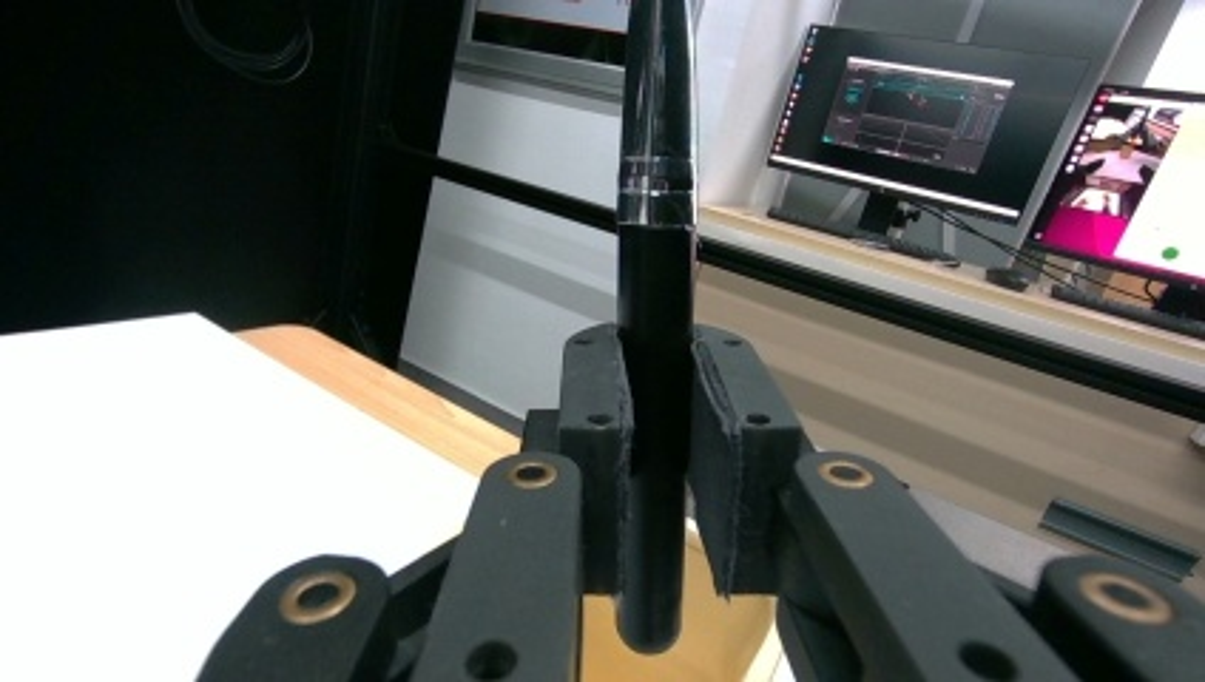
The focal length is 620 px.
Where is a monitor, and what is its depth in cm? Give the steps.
Pixel: (922, 120)
Edge pixels: (916, 200), (937, 40)
Size in pixels = √((937 − 916)² + (200 − 40)²) = 161 px
Physical size ≈ 36.9 cm
Distance from the camera = focal length × physical size ÷ size in pixels = 620 × 36.9 ÷ 161 = 142.1 cm
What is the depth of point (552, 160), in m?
1.427
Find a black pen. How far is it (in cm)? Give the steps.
Pixel: (657, 208)
Edge pixels: (620, 326), (692, 326)
Size in pixels = 692 − 620 = 72 px
Physical size ≈ 1.2 cm
Distance from the camera = focal length × physical size ÷ size in pixels = 620 × 1.2 ÷ 72 = 10.3 cm
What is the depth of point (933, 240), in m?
1.760
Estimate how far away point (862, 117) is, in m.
1.518
